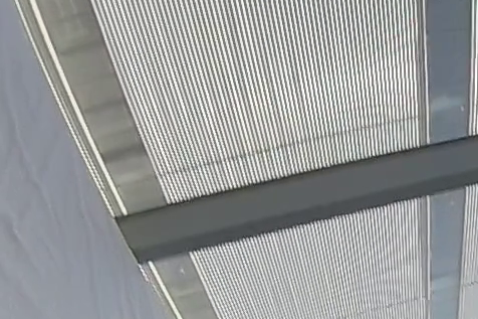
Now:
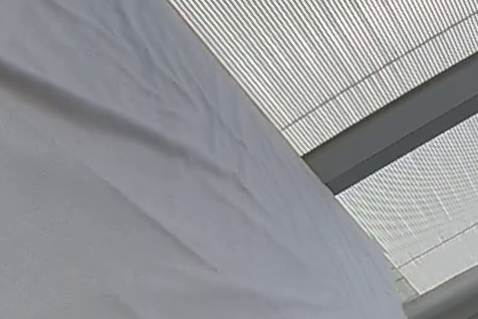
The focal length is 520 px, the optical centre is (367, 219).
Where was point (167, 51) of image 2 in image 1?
out of view
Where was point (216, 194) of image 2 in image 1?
out of view
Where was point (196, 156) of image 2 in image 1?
out of view
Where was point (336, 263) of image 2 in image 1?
out of view
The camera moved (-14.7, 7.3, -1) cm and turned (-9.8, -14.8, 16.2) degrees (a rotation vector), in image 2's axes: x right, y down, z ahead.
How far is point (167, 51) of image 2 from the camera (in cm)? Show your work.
Match in image 1: out of view, so can't triangulate
Depth ~ 87.7 cm
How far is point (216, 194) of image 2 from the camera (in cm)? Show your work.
Match in image 1: out of view, so can't triangulate
Depth ~ 77.6 cm
